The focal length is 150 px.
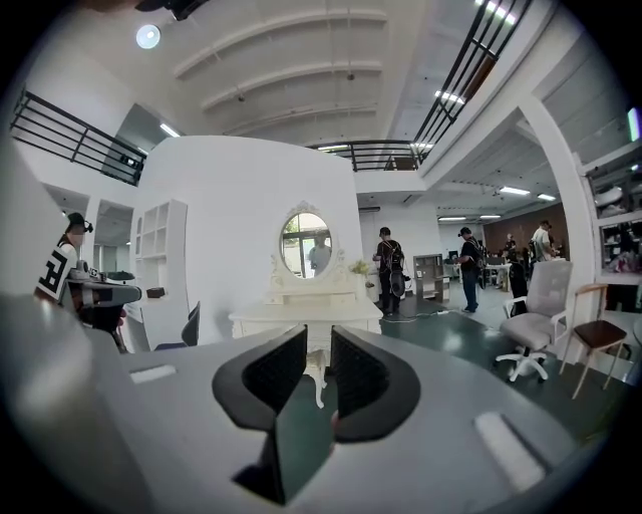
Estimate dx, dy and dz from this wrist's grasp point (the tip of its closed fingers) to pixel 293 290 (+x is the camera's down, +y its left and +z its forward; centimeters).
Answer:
(27.2, 20.9, 116.1)

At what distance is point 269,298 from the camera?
3.807 ft

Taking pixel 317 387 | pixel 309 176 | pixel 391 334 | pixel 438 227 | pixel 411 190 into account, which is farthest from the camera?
pixel 438 227

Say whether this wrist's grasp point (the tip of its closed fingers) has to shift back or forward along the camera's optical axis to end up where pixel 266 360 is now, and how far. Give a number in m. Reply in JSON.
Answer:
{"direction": "back", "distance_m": 0.040}

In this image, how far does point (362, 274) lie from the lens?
1.17m

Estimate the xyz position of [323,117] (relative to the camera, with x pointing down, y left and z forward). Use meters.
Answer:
(-4.165, -0.152, 3.784)

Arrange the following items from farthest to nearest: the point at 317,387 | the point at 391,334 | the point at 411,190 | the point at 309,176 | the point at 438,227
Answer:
the point at 438,227, the point at 411,190, the point at 391,334, the point at 309,176, the point at 317,387

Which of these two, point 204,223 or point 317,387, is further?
point 204,223

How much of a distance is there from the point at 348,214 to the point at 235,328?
1.24m

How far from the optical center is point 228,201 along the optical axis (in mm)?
1402

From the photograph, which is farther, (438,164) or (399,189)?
(399,189)

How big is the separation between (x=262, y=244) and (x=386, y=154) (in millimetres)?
3263

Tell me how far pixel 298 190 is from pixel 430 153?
102.14 inches

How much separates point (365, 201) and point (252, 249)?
279.2 cm

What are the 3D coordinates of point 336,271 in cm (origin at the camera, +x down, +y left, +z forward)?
(15.6, -14.8, 123.9)

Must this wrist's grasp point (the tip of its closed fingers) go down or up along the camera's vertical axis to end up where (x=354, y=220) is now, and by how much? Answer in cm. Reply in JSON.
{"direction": "up", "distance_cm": 33.3}

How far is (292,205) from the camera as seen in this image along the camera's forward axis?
1302 millimetres

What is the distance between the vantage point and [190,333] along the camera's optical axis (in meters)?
0.79

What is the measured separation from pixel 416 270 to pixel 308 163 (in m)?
3.68

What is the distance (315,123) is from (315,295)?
5.28m

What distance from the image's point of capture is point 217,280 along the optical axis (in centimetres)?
139.8

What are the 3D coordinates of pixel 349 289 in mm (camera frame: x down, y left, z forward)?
(305, -255, 1217)

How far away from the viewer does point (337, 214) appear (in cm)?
127.8

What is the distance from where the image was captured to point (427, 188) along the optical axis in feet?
8.22

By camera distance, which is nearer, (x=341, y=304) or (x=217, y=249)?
(x=341, y=304)

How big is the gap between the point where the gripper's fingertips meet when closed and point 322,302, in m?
1.10

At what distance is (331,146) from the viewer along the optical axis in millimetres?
3095
